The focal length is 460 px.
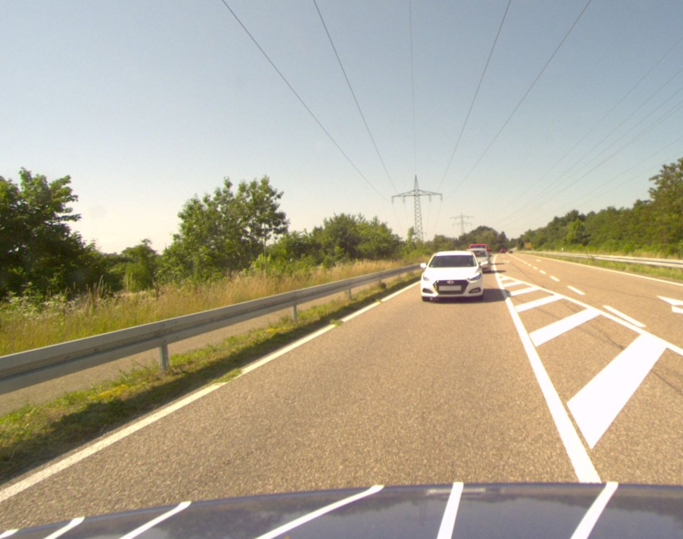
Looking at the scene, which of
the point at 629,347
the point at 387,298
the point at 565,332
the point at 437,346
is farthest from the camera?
the point at 387,298

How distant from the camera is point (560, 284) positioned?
17.1m

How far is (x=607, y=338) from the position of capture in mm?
7123

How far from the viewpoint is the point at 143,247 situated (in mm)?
72017

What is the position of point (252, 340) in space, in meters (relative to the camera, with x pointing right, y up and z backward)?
(-1.58, -1.40, -9.81)

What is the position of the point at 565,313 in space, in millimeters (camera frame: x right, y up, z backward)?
(5361, -1091, -9980)

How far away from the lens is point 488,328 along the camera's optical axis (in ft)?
29.2

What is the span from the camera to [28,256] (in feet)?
63.3

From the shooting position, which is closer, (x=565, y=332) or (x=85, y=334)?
(x=565, y=332)

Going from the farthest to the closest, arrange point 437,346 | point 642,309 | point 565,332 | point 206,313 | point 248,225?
point 248,225
point 206,313
point 642,309
point 565,332
point 437,346

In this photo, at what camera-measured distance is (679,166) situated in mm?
32599

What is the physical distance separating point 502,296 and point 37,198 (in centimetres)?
1707

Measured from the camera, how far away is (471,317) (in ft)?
34.7

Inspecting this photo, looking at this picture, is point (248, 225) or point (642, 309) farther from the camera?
point (248, 225)

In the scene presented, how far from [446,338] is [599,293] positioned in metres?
8.32

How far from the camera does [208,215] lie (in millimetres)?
30982

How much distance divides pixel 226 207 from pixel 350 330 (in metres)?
24.7

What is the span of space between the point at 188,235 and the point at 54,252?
35.7 feet

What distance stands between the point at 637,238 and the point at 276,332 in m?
49.6

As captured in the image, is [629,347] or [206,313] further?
[206,313]

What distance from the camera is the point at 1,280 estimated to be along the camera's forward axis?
62.2 feet

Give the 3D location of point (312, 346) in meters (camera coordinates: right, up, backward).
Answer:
(-0.38, -1.36, -8.48)

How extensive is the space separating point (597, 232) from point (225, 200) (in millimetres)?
56429
